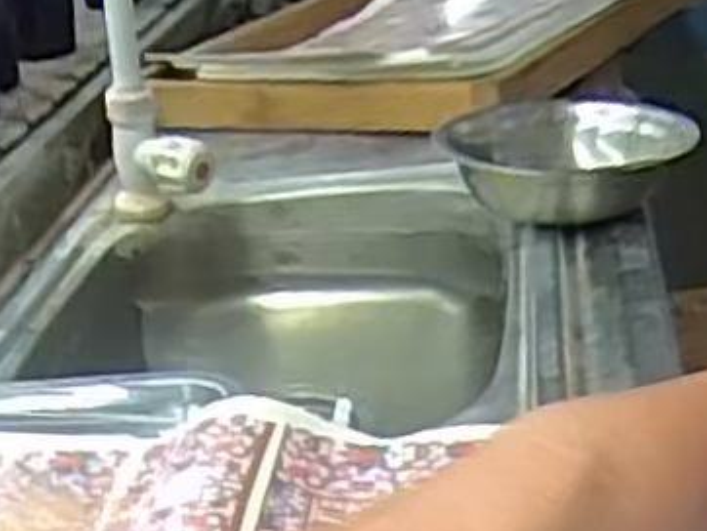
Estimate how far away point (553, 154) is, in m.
0.883
